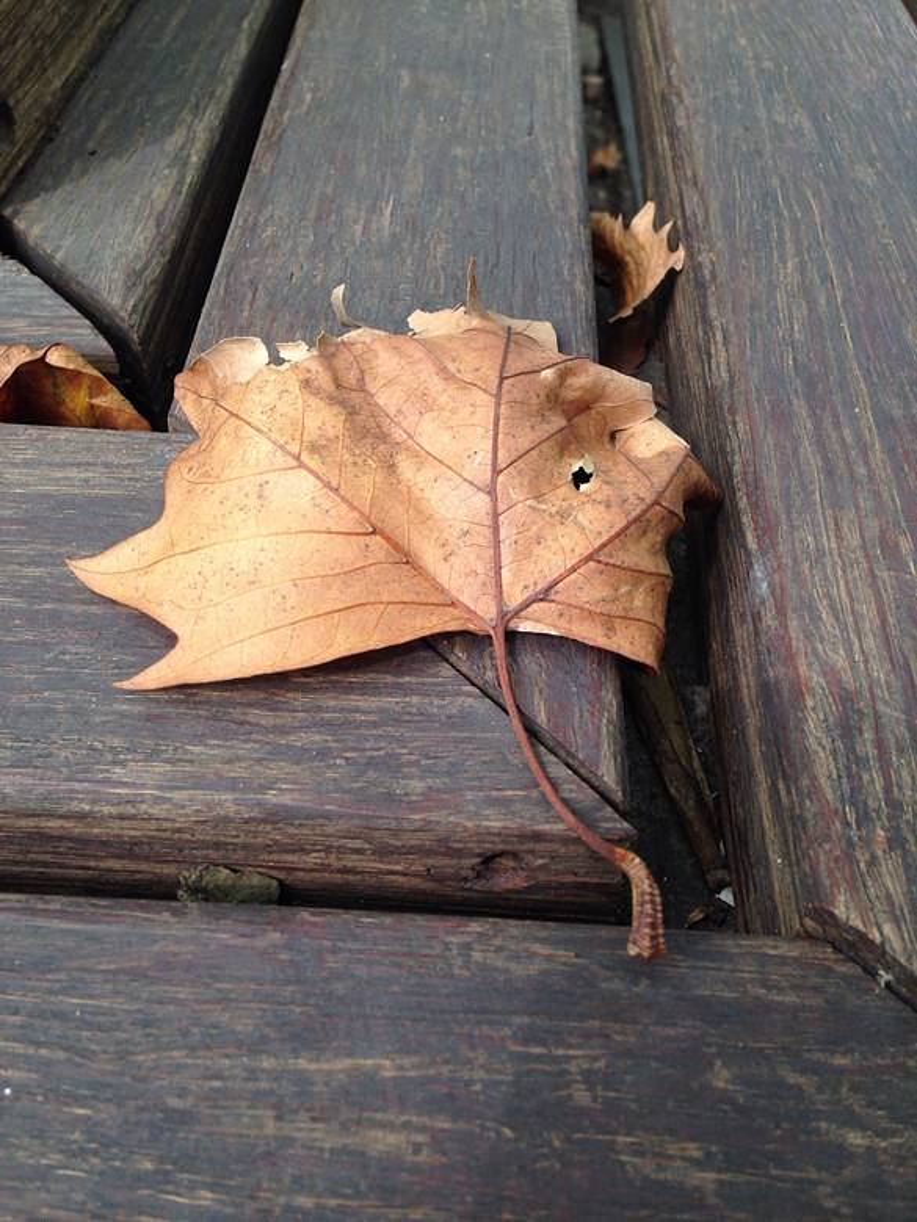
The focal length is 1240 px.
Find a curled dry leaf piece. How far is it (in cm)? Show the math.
Position in the image: (411, 509)
Edges: (72, 566), (712, 500)
Size in the image = √((712 - 72)² + (566 - 500)²) = 643 px
True size ≈ 14.9 cm
Distance from the camera = focal length × true size / size in the image = 1240 × 14.9 / 643 = 28.7 cm
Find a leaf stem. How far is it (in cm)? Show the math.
Position in the image: (599, 845)
Edges: (492, 632), (665, 951)
Size in the image = √((665 - 492)² + (951 - 632)²) = 363 px
True size ≈ 7.4 cm
Distance from the camera = focal length × true size / size in the image = 1240 × 7.4 / 363 = 25.3 cm
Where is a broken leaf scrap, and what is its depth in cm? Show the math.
Position in the image: (634, 256)
Edges: (619, 216), (638, 304)
Size in the image = √((638 - 619)² + (304 - 216)²) = 90 px
True size ≈ 3.1 cm
Distance from the camera = focal length × true size / size in the image = 1240 × 3.1 / 90 = 42.7 cm
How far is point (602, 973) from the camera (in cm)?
25.4
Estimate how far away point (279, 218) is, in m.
0.383
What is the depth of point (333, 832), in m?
0.267
